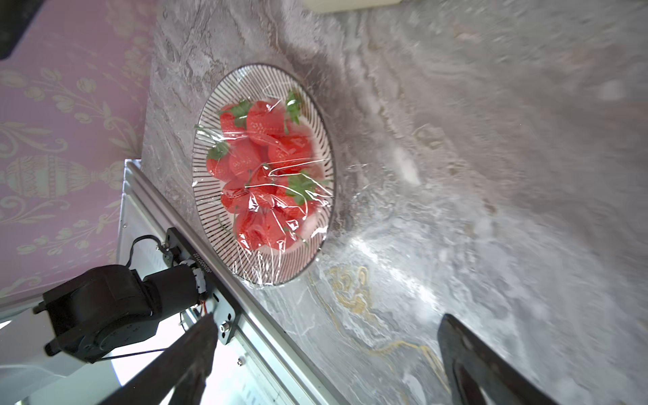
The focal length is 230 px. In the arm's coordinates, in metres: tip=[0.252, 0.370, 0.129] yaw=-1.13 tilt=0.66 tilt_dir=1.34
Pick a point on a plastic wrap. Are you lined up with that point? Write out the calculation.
Plastic wrap: pixel (264, 173)
Where the gripper would land if it went straight down: (397, 252)
Offset right in the picture ≈ -0.115 m
Offset up in the picture ≈ 0.063 m
Picture right, in the arm's axes = (cos(yaw), sin(yaw)) = (cos(-1.13), sin(-1.13)) = (0.427, -0.904)
Picture up, in the arm's axes = (-sin(yaw), cos(yaw)) = (0.904, 0.427)
Move = offset right * picture right + offset up * picture up = -0.115 * (0.427, -0.904) + 0.063 * (0.904, 0.427) = (0.008, 0.131) m
New position = tip + move = (0.252, 0.370) + (0.008, 0.131) = (0.260, 0.501) m
Length of the move = sqrt(0.008^2 + 0.131^2) = 0.131 m
Lined up (within 0.02 m)? 0.131 >= 0.02, so no
